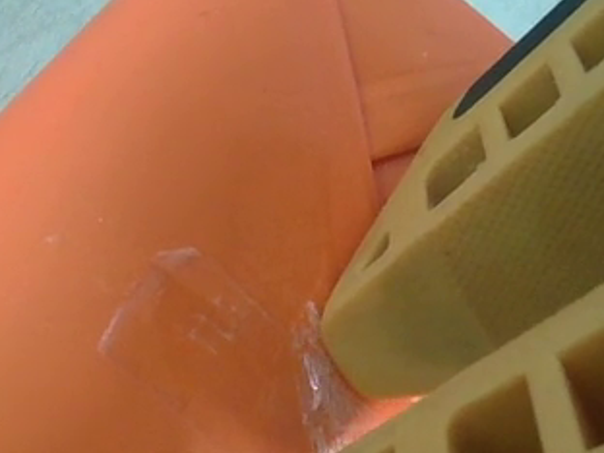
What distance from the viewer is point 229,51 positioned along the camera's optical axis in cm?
10.3

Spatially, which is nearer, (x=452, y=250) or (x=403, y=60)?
(x=452, y=250)

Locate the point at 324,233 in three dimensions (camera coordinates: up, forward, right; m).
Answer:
(-0.001, 0.106, 0.003)

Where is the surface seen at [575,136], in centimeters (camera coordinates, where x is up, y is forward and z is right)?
(1.0, 8.7, 3.0)

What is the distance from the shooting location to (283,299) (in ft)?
0.330

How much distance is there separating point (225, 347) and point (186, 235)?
0.59 inches

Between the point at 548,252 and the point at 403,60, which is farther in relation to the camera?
the point at 403,60

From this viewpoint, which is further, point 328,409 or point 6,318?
point 328,409

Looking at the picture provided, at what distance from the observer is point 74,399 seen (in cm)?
8.3

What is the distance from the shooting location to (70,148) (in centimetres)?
9.1

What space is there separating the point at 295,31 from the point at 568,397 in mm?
66

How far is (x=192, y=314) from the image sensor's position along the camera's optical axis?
0.093 metres

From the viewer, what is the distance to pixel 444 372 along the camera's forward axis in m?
0.105

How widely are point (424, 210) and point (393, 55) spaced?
0.031 meters

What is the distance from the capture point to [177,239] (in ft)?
0.306

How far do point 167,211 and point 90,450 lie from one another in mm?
30

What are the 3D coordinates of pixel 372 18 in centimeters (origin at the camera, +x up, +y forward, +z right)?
(3.1, 11.9, 1.0)

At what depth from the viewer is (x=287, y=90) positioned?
107mm

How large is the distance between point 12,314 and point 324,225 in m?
0.044

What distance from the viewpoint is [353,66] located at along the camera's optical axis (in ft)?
0.376

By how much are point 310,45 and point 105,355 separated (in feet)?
0.174
